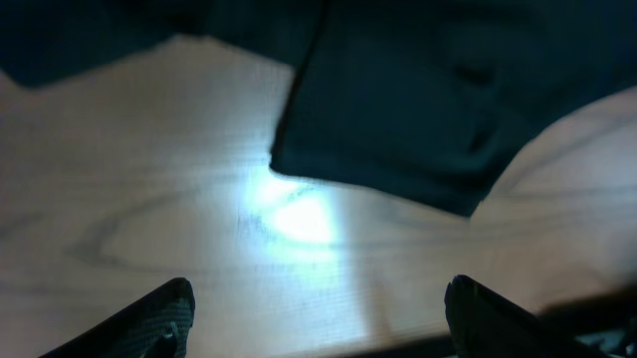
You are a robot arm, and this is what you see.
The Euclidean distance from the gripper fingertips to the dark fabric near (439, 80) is 0.163 m.
